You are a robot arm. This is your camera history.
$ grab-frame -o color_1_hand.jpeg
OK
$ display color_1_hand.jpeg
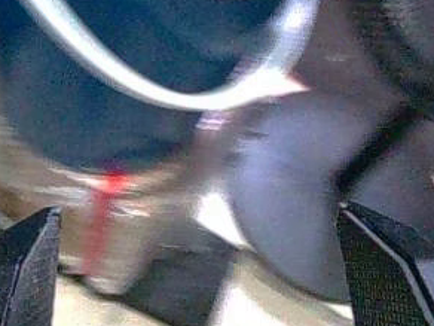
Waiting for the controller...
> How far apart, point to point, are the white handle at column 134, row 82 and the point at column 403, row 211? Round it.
24 in
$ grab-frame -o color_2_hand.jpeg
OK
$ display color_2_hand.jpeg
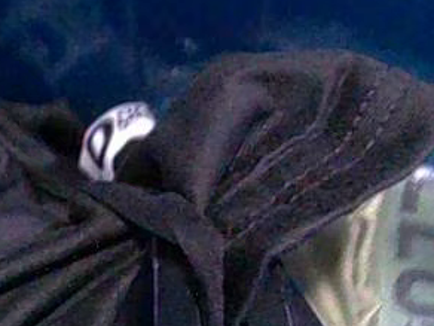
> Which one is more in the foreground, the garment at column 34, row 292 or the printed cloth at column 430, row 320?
the garment
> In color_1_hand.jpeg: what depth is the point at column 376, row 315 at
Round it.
4 in
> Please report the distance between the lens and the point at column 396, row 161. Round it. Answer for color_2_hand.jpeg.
4 in
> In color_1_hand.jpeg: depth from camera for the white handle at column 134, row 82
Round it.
14 in
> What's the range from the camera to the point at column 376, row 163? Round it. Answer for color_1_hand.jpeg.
32 in
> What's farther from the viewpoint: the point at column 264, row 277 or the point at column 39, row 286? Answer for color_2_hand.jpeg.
the point at column 39, row 286
